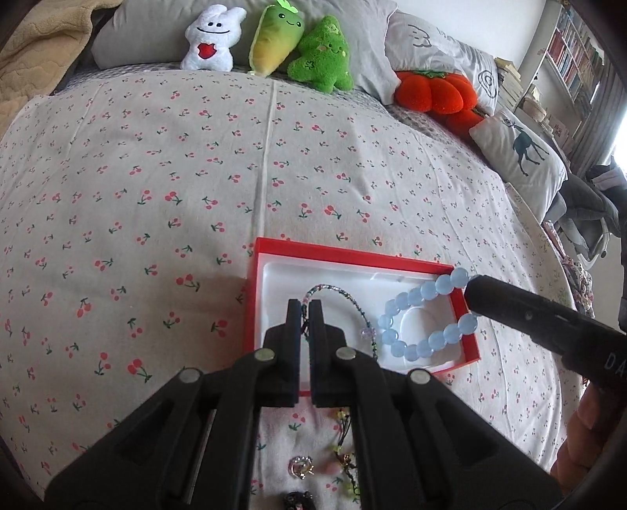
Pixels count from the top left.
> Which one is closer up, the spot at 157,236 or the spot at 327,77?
the spot at 157,236
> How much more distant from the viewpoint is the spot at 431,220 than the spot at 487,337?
roughly 9.8 centimeters
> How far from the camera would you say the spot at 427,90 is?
roughly 56.4 centimeters
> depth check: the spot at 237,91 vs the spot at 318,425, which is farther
the spot at 237,91
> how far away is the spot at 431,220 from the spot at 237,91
roughly 34.2 centimeters
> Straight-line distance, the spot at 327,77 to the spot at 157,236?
roughly 48.3 centimeters
